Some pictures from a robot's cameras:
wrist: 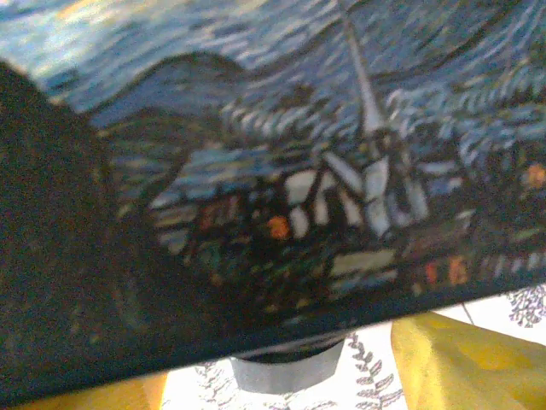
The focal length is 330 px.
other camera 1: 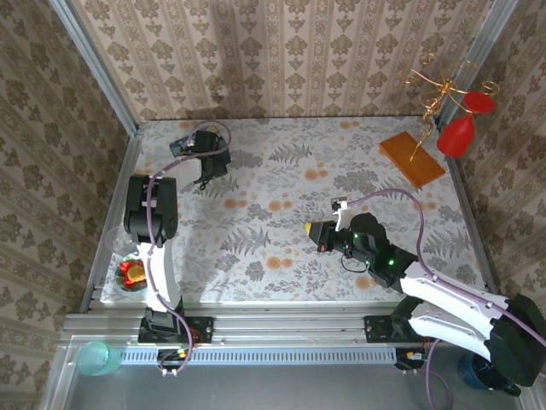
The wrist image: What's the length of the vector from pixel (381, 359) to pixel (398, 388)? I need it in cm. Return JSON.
{"estimate_cm": 1.2}
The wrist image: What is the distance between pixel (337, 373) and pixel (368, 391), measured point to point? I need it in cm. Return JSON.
{"estimate_cm": 1.3}
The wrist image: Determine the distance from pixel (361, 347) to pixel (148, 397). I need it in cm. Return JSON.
{"estimate_cm": 7.0}
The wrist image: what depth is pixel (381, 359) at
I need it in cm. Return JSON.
{"estimate_cm": 11.4}
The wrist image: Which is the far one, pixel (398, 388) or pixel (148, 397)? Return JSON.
{"estimate": "pixel (398, 388)"}
